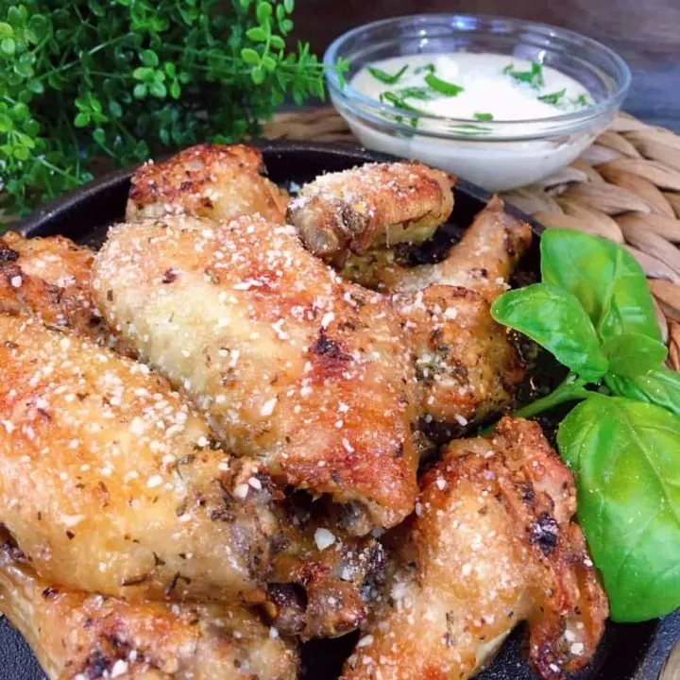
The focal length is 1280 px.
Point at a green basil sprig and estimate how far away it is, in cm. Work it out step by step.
Position in the image: (610, 414)
Opposite edges: (570, 232), (655, 615)
Apparent span = sqrt((655 - 570)**2 + (615 - 232)**2) = 392 px
Actual span ~ 9.3 cm
Distance from the camera = focal length * actual span / apparent span = 1280 * 9.3 / 392 = 30.4 cm
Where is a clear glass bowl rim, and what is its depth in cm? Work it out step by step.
Position in the image: (493, 126)
Opposite edges: (326, 72), (629, 86)
Apparent span = sqrt((629 - 326)**2 + (86 - 72)**2) = 303 px
Actual span ~ 10.2 cm
Distance from the camera = focal length * actual span / apparent span = 1280 * 10.2 / 303 = 43.1 cm
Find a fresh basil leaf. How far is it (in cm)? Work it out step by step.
Position in the image: (600, 281)
Opposite edges: (544, 232), (660, 335)
Apparent span = sqrt((660 - 544)**2 + (335 - 232)**2) = 155 px
Actual span ~ 4.0 cm
Distance from the camera = focal length * actual span / apparent span = 1280 * 4.0 / 155 = 33.0 cm
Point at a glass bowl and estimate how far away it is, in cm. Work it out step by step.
Position in the image: (500, 136)
Opposite edges: (327, 79), (619, 108)
Apparent span = sqrt((619 - 327)**2 + (108 - 79)**2) = 293 px
Actual span ~ 9.9 cm
Distance from the camera = focal length * actual span / apparent span = 1280 * 9.9 / 293 = 43.2 cm
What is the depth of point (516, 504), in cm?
28.5
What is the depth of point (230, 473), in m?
0.27
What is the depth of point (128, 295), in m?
0.30
